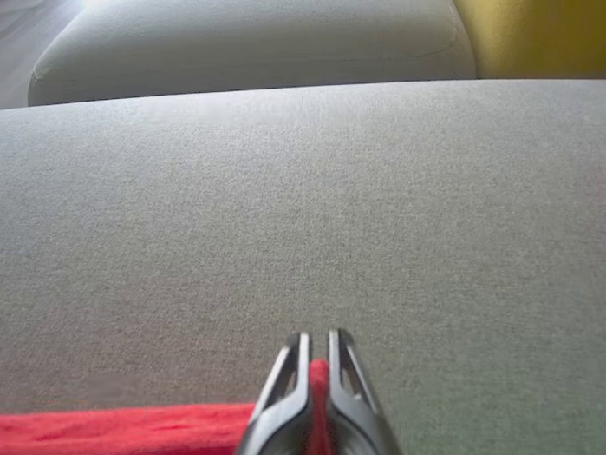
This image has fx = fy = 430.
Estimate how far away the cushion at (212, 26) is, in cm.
54.8
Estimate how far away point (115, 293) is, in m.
0.198
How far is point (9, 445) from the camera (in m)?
0.130
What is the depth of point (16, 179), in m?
0.270
